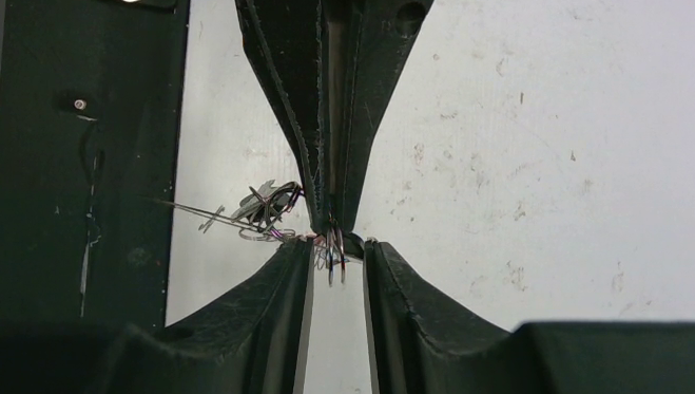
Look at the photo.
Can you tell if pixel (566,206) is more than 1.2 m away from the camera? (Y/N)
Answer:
N.
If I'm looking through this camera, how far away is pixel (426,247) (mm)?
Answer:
Around 460 mm.
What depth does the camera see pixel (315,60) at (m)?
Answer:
Around 0.12 m.
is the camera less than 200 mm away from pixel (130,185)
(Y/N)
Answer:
N.
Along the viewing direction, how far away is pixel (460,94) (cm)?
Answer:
Around 47 cm.
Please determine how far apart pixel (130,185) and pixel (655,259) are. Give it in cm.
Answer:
Around 59 cm.
